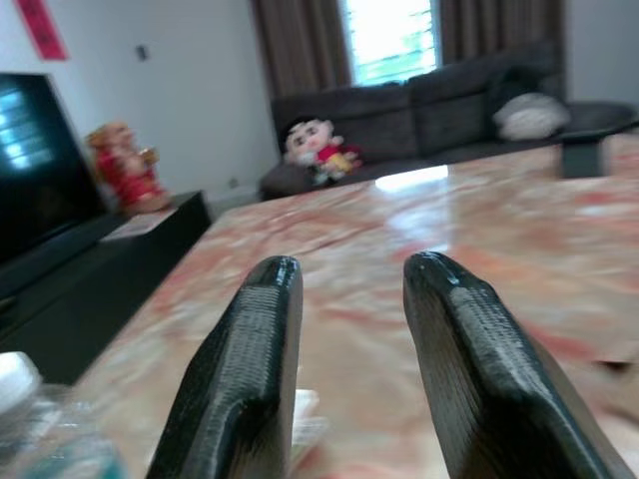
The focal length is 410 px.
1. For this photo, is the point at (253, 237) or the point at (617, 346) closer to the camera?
the point at (617, 346)
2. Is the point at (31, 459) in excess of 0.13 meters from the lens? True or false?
true
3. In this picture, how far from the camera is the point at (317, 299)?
0.457 meters
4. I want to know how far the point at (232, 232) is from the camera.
0.778 meters
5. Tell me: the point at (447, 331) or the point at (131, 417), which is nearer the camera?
the point at (447, 331)
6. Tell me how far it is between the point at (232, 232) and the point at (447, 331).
0.736 meters
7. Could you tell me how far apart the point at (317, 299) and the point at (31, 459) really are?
0.300 meters
